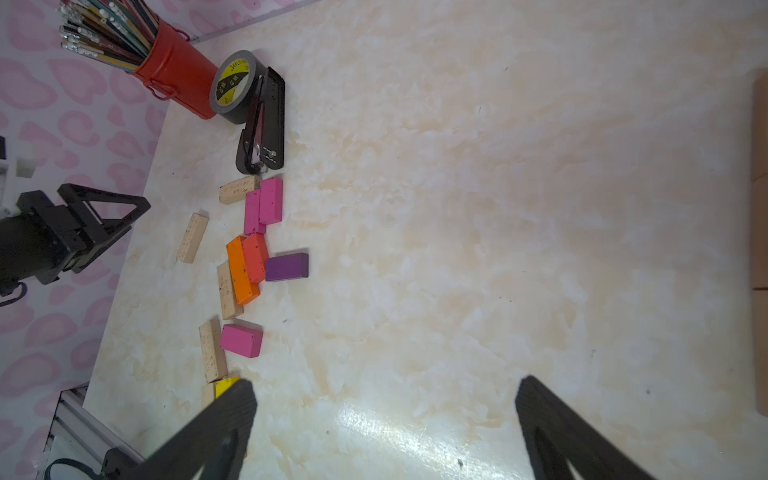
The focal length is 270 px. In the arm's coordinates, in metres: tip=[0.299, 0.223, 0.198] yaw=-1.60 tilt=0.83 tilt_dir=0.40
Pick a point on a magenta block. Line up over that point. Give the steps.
Magenta block: at (241, 341)
Where the gripper would land: (461, 350)
Error right in the picture ~ -0.274 m
Error up in the picture ~ 0.000 m
Picture right, in the arm's axes = (cos(yaw), sin(yaw)) = (cos(-1.60), sin(-1.60)) = (-0.029, -1.000)
Picture up, in the arm's axes = (-sin(yaw), cos(yaw)) = (1.000, -0.029)
Move = error right * picture right + error up * picture up = -0.274 * (-0.029, -1.000) + 0.000 * (1.000, -0.029) = (0.008, 0.274) m
New position = tip + move = (0.299, 0.223) + (0.008, 0.274) = (0.307, 0.497) m
Distance to move = sqrt(0.008**2 + 0.274**2) = 0.274 m
Lined up already (within 0.02 m)? 0.274 >= 0.02, so no
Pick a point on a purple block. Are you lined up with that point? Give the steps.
Purple block: at (286, 267)
Where the gripper would land: (461, 350)
Error right in the picture ~ -0.207 m
Error up in the picture ~ 0.085 m
Picture right, in the arm's axes = (cos(yaw), sin(yaw)) = (cos(-1.60), sin(-1.60)) = (-0.029, -1.000)
Picture up, in the arm's axes = (-sin(yaw), cos(yaw)) = (1.000, -0.029)
Move = error right * picture right + error up * picture up = -0.207 * (-0.029, -1.000) + 0.085 * (1.000, -0.029) = (0.091, 0.205) m
New position = tip + move = (0.299, 0.223) + (0.091, 0.205) = (0.390, 0.428) m
Distance to move = sqrt(0.091**2 + 0.205**2) = 0.224 m
Lined up (within 0.02 m)? 0.224 >= 0.02, so no
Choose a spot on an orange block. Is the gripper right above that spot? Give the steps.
Orange block: at (246, 291)
Where the gripper would land: (461, 350)
Error right in the picture ~ -0.274 m
Error up in the picture ~ 0.059 m
Picture right, in the arm's axes = (cos(yaw), sin(yaw)) = (cos(-1.60), sin(-1.60)) = (-0.029, -1.000)
Picture up, in the arm's axes = (-sin(yaw), cos(yaw)) = (1.000, -0.029)
Move = error right * picture right + error up * picture up = -0.274 * (-0.029, -1.000) + 0.059 * (1.000, -0.029) = (0.067, 0.272) m
New position = tip + move = (0.299, 0.223) + (0.067, 0.272) = (0.366, 0.495) m
Distance to move = sqrt(0.067**2 + 0.272**2) = 0.280 m
Lined up (within 0.02 m)? 0.280 >= 0.02, so no
